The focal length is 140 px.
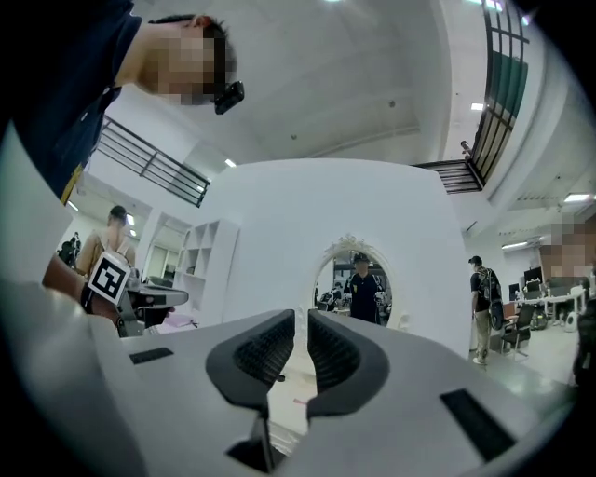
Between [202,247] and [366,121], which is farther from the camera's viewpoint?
[366,121]

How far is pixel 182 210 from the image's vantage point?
257.2cm

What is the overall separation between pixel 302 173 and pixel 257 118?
4212mm

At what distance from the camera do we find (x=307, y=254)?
101.2cm

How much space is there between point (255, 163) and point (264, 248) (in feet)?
5.395

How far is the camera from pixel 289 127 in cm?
393.2

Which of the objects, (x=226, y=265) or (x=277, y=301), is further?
(x=226, y=265)

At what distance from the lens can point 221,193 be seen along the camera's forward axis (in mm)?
2408

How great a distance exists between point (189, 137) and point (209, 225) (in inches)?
168.85

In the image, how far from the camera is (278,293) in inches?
40.38

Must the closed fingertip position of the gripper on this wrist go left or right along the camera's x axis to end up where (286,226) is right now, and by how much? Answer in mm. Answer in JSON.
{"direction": "left", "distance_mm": 125}

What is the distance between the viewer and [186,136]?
308.5cm

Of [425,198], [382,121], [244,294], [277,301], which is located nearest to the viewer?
[425,198]

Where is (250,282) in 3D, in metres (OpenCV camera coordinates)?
(-0.475, 0.386, 1.232)

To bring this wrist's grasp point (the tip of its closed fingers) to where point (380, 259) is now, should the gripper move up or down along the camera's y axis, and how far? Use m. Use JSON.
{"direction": "down", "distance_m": 0.051}

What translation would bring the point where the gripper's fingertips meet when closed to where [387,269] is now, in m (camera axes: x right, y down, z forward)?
(0.480, 0.105, 0.591)

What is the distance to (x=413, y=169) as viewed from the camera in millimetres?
832

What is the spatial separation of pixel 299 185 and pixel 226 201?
144.5cm

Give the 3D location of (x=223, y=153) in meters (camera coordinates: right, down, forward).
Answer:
(-2.873, -3.215, 4.294)

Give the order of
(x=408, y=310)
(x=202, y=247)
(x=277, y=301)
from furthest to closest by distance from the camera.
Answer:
(x=202, y=247) > (x=277, y=301) > (x=408, y=310)

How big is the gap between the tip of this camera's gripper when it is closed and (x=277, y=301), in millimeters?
1005

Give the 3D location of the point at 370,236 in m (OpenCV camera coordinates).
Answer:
(0.426, -0.030, 0.825)

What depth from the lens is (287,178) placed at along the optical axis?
1.472 m

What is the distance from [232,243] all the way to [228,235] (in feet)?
0.347

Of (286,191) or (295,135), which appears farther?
(295,135)

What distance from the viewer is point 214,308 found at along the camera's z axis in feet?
4.058

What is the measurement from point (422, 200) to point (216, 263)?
6.041 ft
